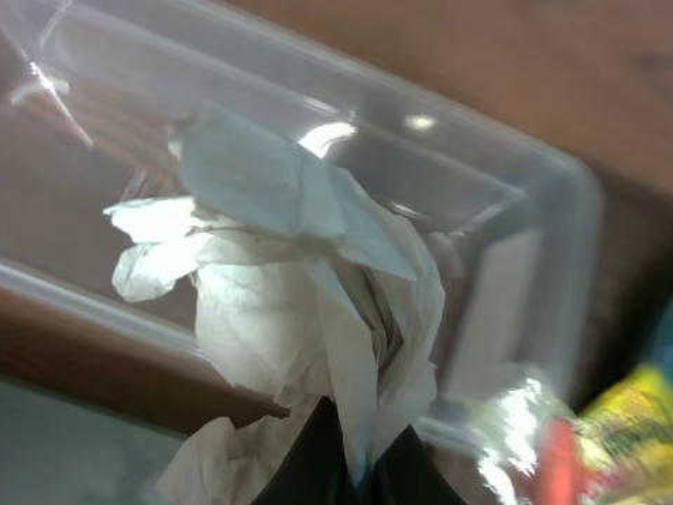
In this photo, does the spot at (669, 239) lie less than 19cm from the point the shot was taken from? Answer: no
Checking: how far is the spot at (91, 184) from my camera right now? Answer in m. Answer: About 0.258m from the camera.
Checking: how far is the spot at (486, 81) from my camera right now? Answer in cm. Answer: Around 31.7cm.
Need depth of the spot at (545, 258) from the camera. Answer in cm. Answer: About 20.4cm from the camera.
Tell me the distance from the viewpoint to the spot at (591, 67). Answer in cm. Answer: Approximately 33.4cm.
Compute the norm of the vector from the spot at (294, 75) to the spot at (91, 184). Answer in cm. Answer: About 13.5cm, straight-line.
